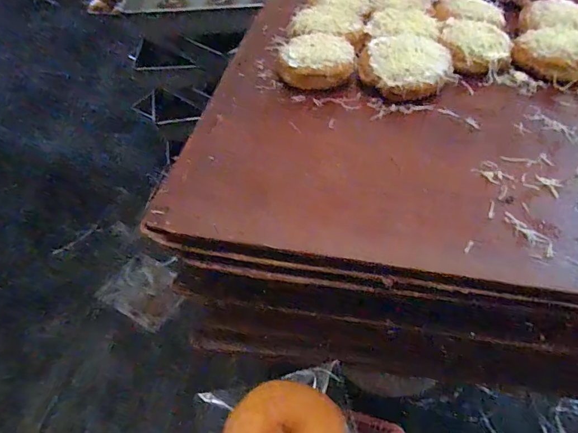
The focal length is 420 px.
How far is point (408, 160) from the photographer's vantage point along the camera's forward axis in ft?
1.321

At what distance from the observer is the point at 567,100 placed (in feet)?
1.540

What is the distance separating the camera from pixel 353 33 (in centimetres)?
51.2

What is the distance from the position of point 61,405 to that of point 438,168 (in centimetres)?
80.1

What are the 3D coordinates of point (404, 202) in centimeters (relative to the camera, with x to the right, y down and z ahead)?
(10.4, -1.3, 37.4)

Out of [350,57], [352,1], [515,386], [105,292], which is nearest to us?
[350,57]

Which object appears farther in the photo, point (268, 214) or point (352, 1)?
point (352, 1)

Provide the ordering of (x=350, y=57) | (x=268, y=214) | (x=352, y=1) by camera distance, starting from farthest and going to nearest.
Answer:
(x=352, y=1), (x=350, y=57), (x=268, y=214)

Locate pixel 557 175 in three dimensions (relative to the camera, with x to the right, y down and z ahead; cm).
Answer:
(25.0, -3.8, 38.2)

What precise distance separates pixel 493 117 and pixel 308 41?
0.226 metres

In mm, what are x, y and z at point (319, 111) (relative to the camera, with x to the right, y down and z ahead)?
(33, -114, 450)

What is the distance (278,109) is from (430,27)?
9.33 inches

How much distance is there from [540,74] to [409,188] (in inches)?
10.72

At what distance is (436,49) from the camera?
465 millimetres

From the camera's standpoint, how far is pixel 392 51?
1.517ft

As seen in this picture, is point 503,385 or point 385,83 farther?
point 503,385

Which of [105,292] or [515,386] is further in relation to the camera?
[105,292]

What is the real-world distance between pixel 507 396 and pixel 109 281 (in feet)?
2.730

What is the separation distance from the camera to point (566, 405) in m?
0.749

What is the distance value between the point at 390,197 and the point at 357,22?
0.269 m

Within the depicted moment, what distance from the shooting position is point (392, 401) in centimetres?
73.2

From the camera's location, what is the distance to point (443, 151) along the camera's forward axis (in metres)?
0.409

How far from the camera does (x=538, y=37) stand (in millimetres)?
506
